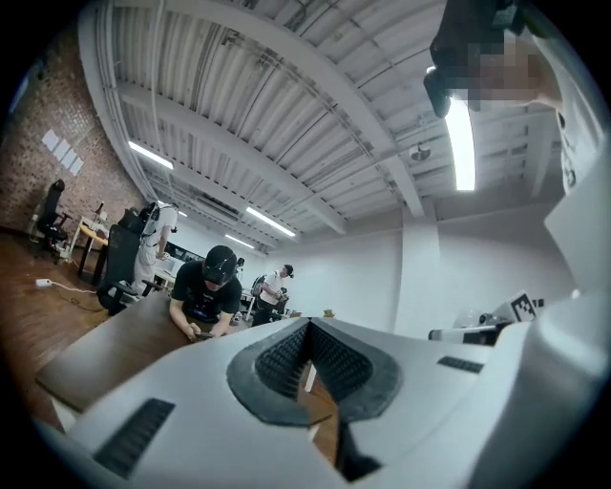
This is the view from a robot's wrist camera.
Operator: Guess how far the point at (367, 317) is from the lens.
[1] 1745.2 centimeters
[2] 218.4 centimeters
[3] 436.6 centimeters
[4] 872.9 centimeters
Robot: 2
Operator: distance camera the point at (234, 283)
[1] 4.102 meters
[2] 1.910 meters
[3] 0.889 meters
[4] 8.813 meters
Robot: 3
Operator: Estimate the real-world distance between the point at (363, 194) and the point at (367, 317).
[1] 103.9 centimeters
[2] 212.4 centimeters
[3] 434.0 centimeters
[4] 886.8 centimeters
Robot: 2
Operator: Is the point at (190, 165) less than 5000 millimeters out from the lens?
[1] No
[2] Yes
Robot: 2
